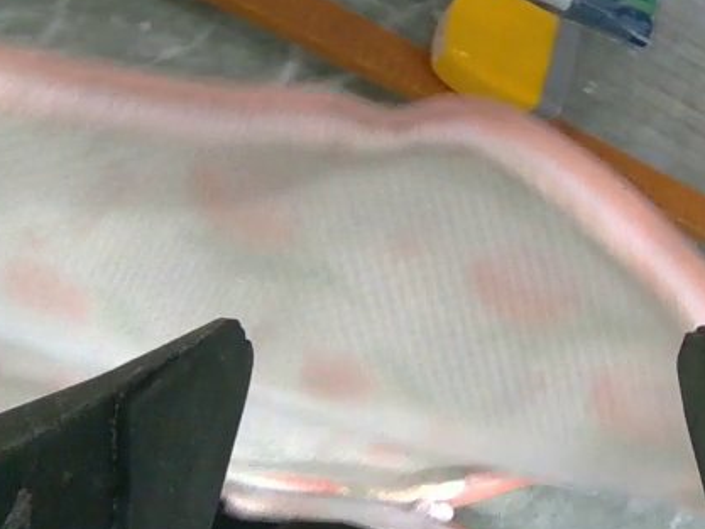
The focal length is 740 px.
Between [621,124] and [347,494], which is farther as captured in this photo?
[621,124]

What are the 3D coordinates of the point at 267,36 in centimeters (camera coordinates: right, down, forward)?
(-3.1, -8.9, 29.4)

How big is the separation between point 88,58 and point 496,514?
9.44 inches

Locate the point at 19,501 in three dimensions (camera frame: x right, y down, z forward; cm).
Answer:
(-3.4, 2.5, 8.5)

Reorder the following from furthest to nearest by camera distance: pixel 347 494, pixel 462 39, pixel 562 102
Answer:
pixel 562 102 > pixel 347 494 > pixel 462 39

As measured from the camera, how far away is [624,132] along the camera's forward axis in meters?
0.328

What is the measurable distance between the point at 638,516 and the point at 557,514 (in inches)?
1.73

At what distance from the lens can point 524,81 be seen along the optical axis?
27.1cm

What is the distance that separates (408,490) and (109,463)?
0.710 feet

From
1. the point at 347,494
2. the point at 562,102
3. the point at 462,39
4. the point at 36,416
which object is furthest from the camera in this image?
the point at 562,102

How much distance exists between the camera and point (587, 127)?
1.061 ft

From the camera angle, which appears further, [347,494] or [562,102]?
[562,102]

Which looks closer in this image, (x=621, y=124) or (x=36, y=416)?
(x=36, y=416)

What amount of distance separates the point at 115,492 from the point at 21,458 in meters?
0.019

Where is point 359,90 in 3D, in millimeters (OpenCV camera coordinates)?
(4, -71, 302)

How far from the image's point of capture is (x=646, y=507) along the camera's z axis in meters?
0.328

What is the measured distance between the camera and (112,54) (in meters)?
0.282

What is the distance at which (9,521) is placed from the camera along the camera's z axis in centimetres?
8.4

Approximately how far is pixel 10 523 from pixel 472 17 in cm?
23.7

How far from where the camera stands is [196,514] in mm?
130

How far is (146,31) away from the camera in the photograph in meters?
0.284

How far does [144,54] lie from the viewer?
284mm
